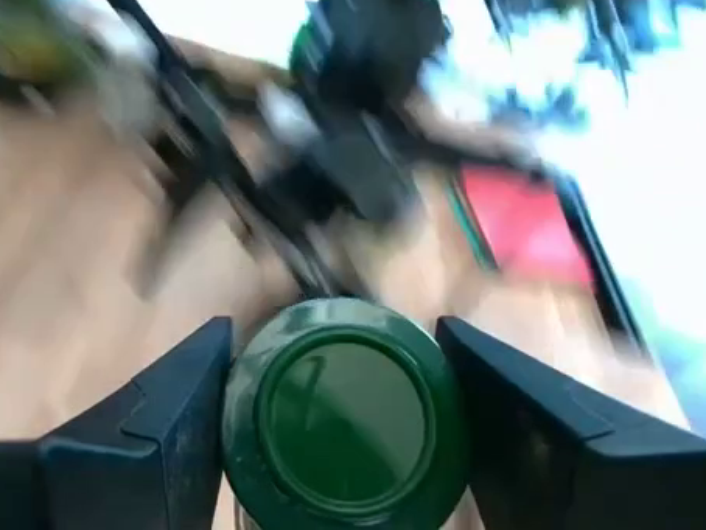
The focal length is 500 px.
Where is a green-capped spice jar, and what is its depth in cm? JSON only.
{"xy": [344, 431], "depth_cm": 8.1}
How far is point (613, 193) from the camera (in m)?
0.683
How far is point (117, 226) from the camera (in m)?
0.464
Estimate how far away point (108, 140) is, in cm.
54.0
